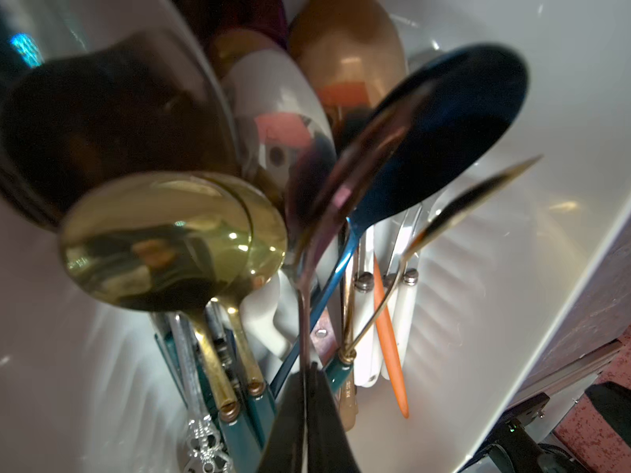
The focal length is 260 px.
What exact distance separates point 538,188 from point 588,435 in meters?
0.80

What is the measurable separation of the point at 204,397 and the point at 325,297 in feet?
0.23

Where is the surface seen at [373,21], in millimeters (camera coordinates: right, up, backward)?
(17, 59, -78)

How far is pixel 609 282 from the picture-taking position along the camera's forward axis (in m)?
0.32

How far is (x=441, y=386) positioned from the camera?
160mm

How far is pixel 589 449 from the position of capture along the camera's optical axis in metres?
0.58

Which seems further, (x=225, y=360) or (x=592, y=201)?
(x=225, y=360)

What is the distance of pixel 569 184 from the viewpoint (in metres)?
0.09

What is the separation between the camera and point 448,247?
0.444 feet

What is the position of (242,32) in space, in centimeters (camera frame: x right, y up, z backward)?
(-2.0, 5.2, -7.1)

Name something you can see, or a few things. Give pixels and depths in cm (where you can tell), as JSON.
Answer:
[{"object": "spoon", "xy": [302, 312]}, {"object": "storage box", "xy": [545, 205], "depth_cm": 9.7}]

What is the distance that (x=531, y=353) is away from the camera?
4.39 inches

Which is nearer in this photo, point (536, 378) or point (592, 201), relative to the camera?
point (592, 201)

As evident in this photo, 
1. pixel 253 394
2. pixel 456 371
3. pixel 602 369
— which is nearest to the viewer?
pixel 253 394

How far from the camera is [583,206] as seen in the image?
3.43 inches

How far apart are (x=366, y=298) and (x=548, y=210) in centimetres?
7.4

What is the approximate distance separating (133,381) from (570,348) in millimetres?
527

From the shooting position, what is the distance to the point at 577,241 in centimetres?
9.0
